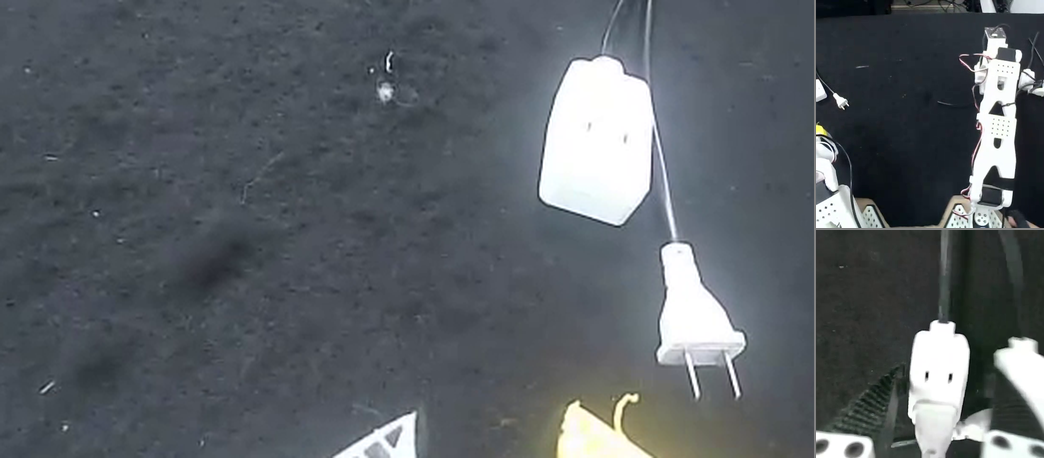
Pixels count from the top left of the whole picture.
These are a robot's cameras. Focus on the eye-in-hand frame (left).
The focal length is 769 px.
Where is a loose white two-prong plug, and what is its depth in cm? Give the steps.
Location: (695, 323)
Edges: (659, 319), (730, 321)
Apparent span = √((730 - 659)² + (321 - 319)²) = 71 px
Real span ≈ 2.1 cm
Distance from the camera = focal length · real span / apparent span = 769 · 2.1 / 71 = 22.7 cm
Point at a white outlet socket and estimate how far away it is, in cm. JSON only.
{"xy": [597, 139], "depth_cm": 23.2}
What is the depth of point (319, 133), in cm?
23.3
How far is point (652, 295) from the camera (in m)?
0.239
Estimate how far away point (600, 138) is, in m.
0.232
